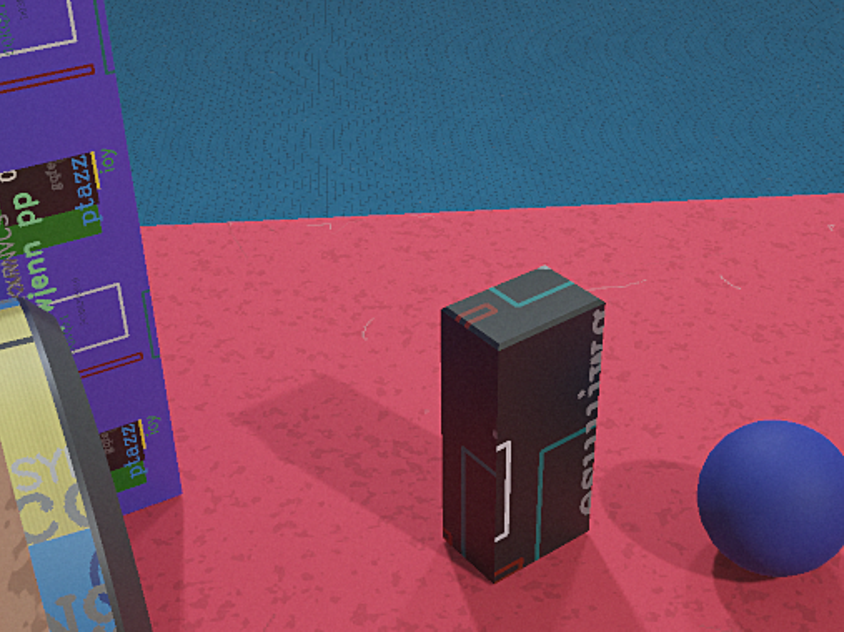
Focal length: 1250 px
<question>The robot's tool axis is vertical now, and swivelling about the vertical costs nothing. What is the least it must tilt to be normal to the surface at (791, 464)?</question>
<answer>25°</answer>
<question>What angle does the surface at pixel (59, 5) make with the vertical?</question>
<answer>0°</answer>
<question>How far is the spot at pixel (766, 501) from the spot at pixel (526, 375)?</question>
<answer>2.1 inches</answer>
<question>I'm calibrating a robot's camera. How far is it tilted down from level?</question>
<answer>33°</answer>
